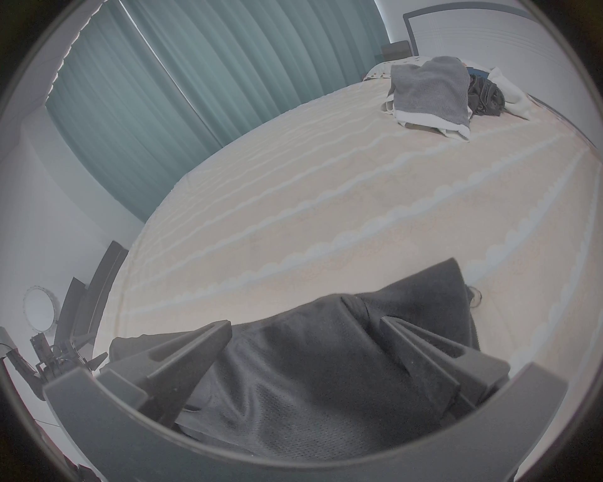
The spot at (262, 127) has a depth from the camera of 82.1cm.
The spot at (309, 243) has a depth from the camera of 16.5cm.
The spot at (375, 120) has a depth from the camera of 28.5cm.
